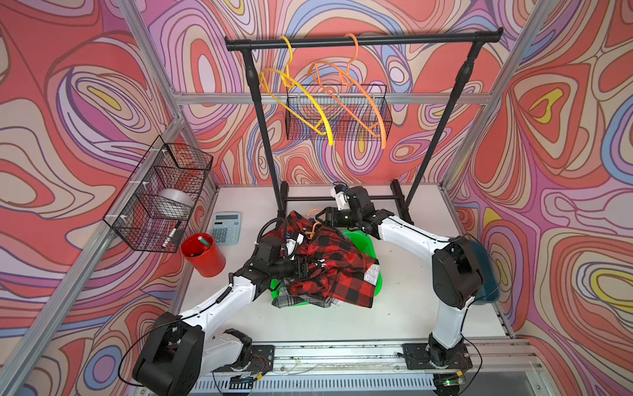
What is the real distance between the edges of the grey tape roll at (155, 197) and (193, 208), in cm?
10.2
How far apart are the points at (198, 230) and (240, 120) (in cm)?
52.5
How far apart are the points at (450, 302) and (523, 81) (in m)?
0.79
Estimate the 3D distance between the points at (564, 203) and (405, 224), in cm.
44.6
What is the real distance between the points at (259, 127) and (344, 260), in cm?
50.0
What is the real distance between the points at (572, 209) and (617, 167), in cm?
13.2
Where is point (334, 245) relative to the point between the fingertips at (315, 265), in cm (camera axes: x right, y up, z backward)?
6.8, 6.9, -0.5
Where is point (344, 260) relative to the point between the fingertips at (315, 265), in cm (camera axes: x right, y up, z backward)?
9.6, 2.7, 4.0
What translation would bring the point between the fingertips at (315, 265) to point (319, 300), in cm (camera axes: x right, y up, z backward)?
1.5, -8.5, 8.5
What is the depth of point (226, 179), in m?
1.24
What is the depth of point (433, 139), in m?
0.81
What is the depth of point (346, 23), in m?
0.76
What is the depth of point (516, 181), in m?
0.81
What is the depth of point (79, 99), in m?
0.57
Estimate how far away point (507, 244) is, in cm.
85.0
